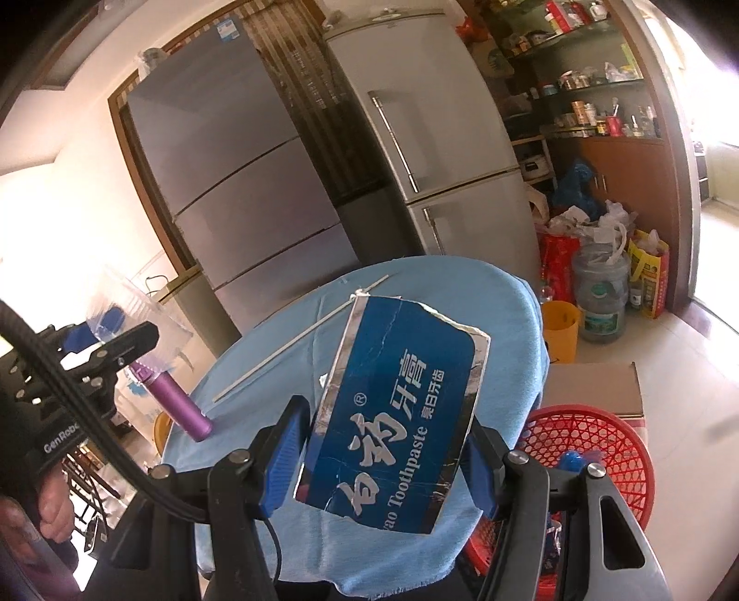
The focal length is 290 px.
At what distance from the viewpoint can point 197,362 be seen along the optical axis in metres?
1.152

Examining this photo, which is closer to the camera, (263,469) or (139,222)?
(263,469)

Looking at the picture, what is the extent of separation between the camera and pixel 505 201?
37.25 inches

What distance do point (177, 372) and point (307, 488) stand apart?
4.747ft

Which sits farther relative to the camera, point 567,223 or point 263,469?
point 567,223

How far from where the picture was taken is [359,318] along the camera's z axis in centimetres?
10.6

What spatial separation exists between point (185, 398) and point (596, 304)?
1.296m

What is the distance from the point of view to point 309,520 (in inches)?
10.14

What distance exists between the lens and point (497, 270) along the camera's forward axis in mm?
555

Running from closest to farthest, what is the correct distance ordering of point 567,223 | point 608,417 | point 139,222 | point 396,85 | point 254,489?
point 254,489, point 608,417, point 396,85, point 567,223, point 139,222

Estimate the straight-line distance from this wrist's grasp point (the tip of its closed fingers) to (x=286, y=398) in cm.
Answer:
39.2

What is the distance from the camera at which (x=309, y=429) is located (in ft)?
0.364

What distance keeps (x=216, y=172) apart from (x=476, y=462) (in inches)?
41.53

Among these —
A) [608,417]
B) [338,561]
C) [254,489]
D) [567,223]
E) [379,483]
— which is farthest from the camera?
[567,223]

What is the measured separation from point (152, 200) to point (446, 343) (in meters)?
2.055

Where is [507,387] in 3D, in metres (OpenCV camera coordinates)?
(0.159, 0.074, 0.308)

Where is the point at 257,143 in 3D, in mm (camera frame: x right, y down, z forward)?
(-383, -599, 743)

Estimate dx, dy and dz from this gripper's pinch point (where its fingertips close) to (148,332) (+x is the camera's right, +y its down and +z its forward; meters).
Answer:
(-0.139, -0.032, 0.004)

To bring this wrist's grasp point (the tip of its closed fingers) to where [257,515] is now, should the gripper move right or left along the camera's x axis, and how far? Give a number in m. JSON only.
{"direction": "left", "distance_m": 0.033}

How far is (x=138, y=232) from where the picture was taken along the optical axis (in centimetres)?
132.5

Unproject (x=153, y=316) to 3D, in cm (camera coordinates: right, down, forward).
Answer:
(-14.6, -0.6, 14.6)

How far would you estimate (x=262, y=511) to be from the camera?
0.062m

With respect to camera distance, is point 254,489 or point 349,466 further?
point 349,466

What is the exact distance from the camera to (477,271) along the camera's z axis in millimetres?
578

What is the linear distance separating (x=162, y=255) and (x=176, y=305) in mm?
770

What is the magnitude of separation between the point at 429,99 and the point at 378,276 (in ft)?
2.236

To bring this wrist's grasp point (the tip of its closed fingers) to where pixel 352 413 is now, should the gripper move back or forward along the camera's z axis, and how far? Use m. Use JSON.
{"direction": "back", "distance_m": 0.033}
